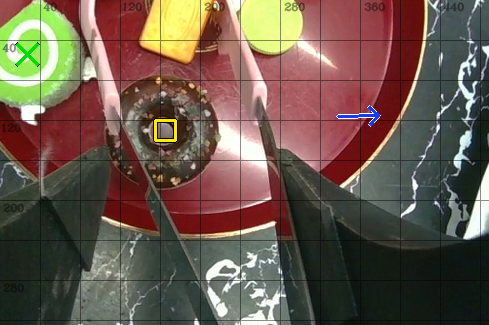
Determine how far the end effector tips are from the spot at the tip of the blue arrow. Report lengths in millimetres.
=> 179 mm
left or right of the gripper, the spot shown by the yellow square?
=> Left
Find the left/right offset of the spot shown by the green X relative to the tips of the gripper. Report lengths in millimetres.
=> Left: 90 mm
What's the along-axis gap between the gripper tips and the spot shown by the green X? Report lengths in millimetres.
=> 90 mm
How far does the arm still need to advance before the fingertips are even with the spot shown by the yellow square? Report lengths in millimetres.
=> 64 mm
